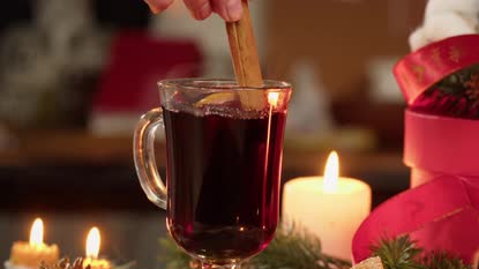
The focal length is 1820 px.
**Please tell me the depth of the glass mug @ (x=217, y=192) as seen from the camera.**
94.0 centimetres.

